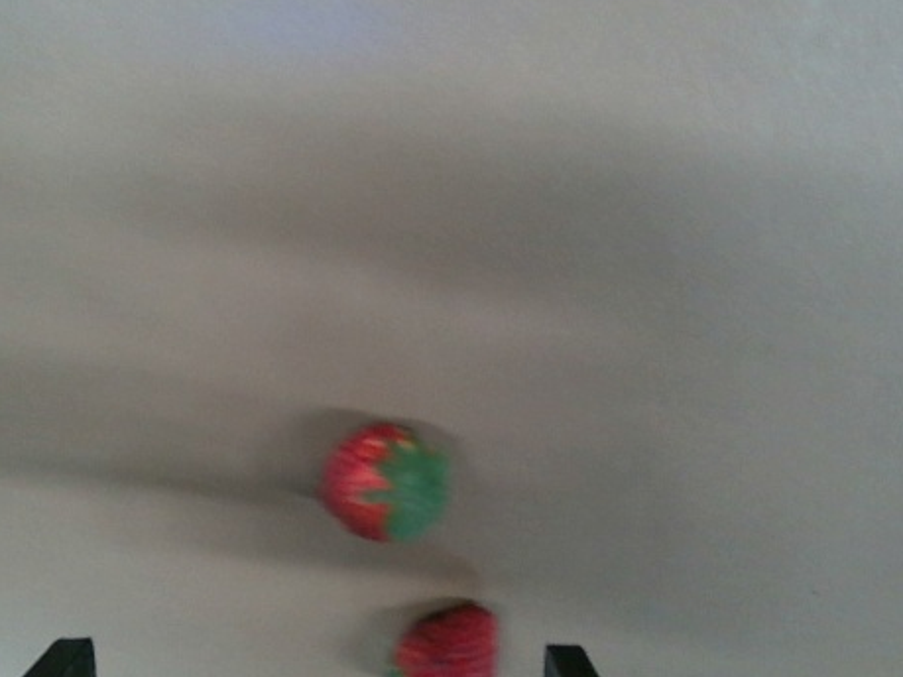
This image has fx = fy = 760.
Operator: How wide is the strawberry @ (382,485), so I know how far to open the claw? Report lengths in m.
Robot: ~0.031 m.
